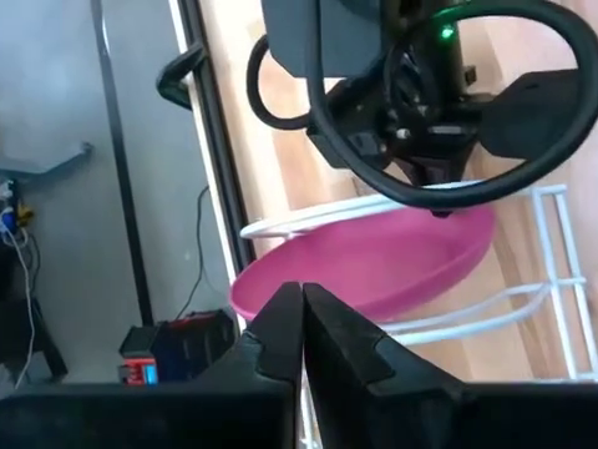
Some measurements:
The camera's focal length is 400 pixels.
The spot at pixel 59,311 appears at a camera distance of 1.9 m.
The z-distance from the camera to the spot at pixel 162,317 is 1.6 m.
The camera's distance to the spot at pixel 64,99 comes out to 1.9 m.
